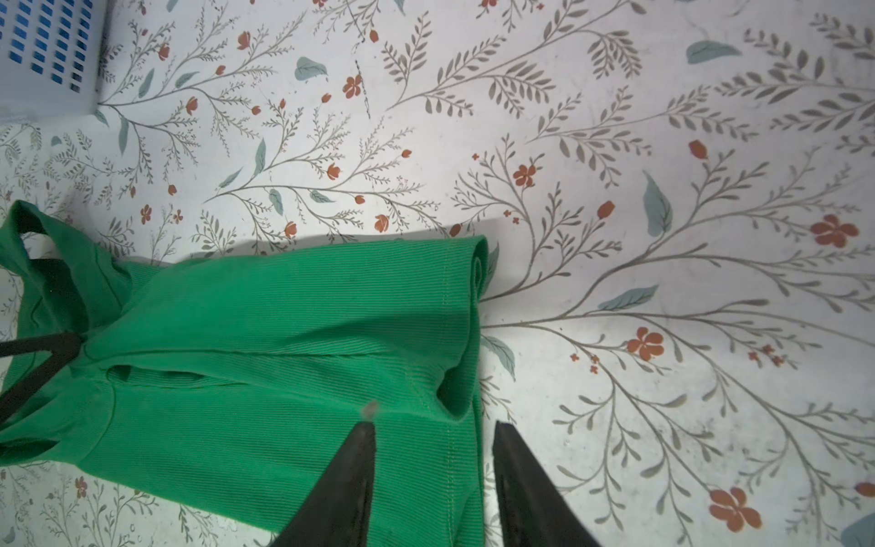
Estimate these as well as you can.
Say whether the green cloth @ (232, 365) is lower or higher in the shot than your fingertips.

higher

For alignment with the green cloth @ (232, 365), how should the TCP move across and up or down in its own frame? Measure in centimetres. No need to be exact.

left by 14 centimetres, down by 6 centimetres

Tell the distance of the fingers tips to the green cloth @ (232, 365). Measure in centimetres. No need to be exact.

roughly 18 centimetres

